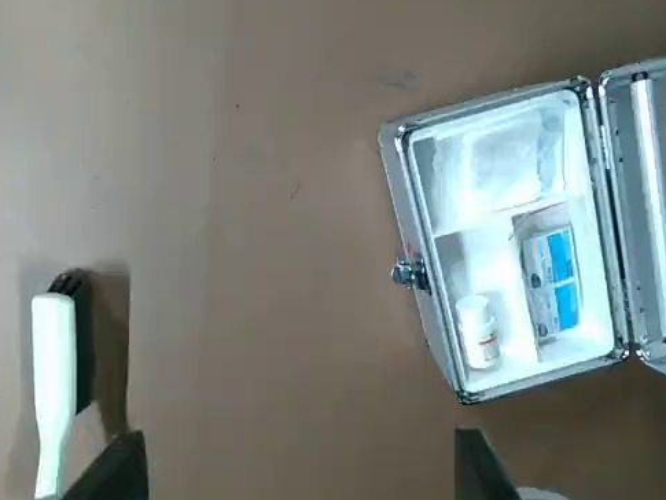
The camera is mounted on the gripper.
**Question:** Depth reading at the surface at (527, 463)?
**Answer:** 0.620 m.

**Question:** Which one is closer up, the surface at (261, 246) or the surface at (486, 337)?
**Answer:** The surface at (486, 337).

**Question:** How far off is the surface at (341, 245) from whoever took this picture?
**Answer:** 0.549 m.

